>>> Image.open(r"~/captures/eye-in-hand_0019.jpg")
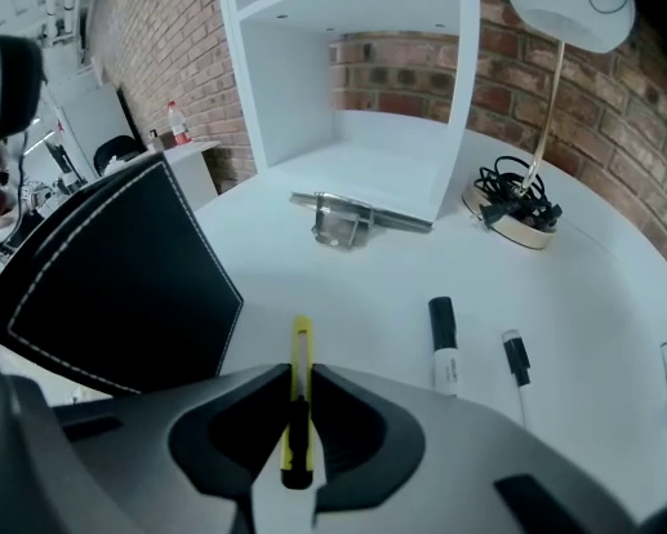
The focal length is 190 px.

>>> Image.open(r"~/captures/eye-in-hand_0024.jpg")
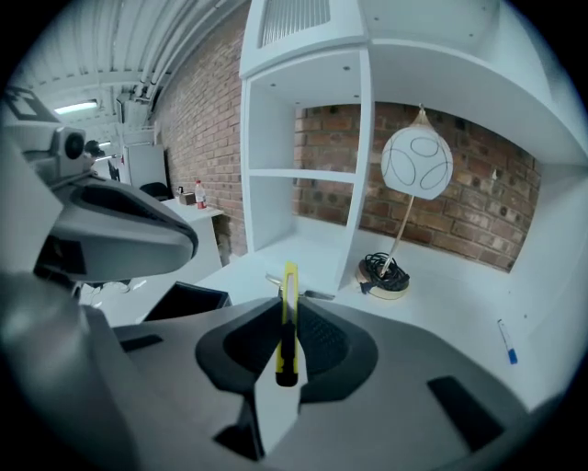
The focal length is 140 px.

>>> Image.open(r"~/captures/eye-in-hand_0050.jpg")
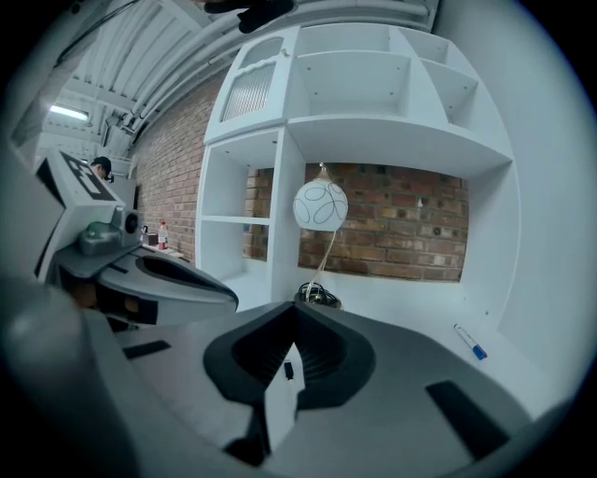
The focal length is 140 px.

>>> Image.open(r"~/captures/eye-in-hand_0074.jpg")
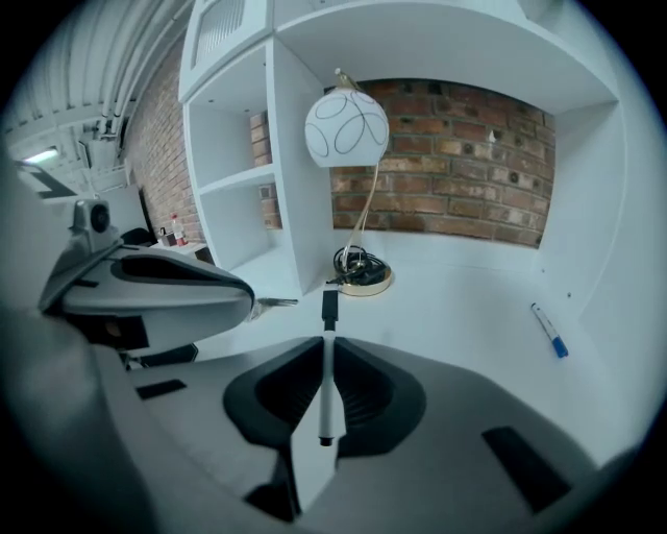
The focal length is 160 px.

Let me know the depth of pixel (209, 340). 22.0 cm
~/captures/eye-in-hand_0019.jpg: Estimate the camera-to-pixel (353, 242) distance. 19.3 cm
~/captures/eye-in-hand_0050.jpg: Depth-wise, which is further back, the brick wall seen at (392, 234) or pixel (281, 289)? the brick wall seen at (392, 234)
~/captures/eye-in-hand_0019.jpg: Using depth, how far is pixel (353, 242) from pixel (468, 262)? 11.8 cm
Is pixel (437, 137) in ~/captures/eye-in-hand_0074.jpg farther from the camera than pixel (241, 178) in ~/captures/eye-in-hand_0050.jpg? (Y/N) N
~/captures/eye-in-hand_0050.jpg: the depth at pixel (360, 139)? 32.9 cm
